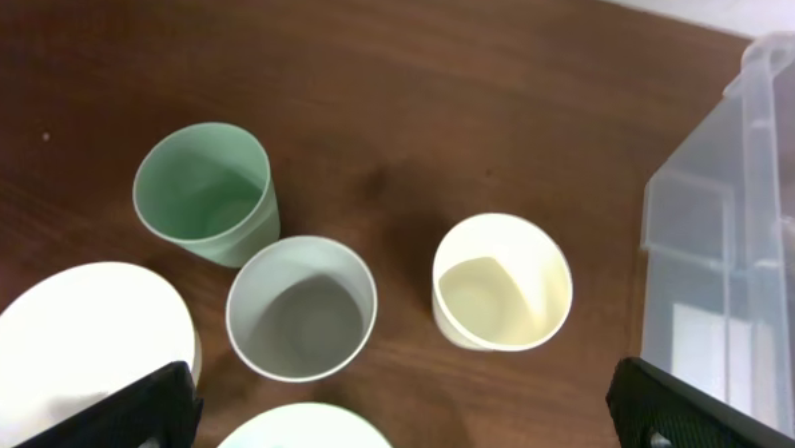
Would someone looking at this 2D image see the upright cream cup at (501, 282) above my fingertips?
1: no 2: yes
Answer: 2: yes
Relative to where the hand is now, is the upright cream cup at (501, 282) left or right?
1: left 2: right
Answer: 2: right
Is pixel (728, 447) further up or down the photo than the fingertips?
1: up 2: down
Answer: 2: down
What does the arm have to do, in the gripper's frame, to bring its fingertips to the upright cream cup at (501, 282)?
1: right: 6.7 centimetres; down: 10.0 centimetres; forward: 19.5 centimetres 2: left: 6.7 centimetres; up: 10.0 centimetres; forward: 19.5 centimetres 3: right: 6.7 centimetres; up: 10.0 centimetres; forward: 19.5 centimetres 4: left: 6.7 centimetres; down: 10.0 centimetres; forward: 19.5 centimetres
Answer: 1: right: 6.7 centimetres; down: 10.0 centimetres; forward: 19.5 centimetres
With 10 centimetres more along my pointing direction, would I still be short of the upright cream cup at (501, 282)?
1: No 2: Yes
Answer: 2: Yes
